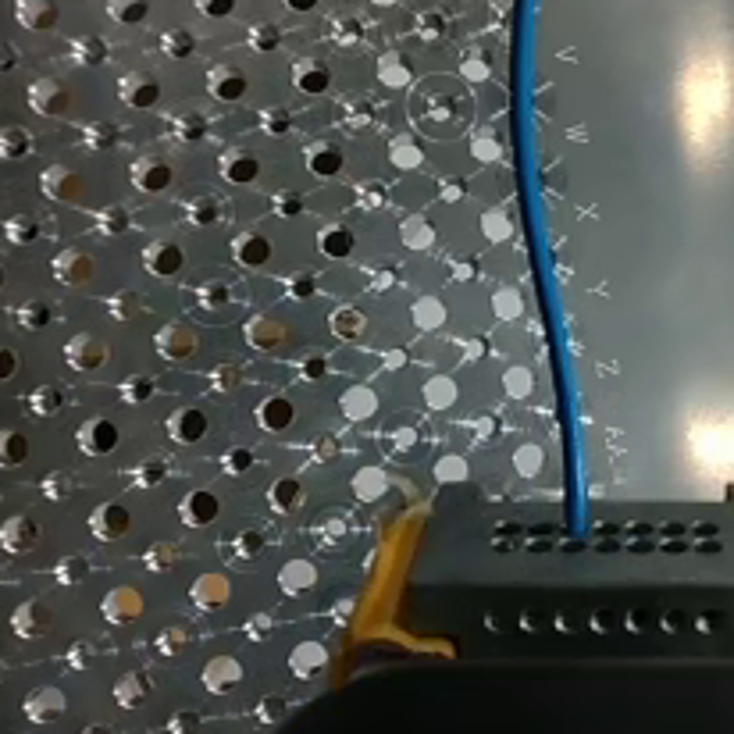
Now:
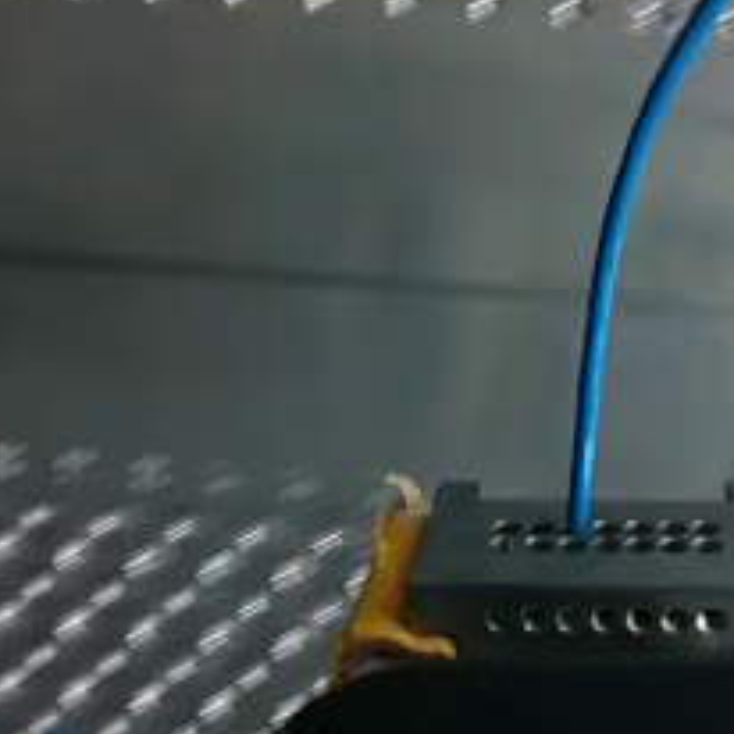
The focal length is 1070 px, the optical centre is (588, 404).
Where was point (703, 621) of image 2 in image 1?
moved
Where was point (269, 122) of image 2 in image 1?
out of view
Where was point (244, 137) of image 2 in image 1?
out of view
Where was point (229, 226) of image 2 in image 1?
out of view
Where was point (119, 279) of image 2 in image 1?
out of view
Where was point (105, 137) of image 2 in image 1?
out of view
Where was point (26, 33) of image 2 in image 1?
out of view
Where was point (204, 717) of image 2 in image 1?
out of view
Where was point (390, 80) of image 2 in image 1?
out of view
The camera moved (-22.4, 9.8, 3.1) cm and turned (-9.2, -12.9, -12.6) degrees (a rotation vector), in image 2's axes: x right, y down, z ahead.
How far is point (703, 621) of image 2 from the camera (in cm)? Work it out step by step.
Match in image 1: it moved, so can't triangulate
Depth by eye ≈ 10.9 cm
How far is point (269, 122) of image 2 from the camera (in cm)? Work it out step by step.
Match in image 1: out of view, so can't triangulate
Depth by eye ≈ 26.7 cm
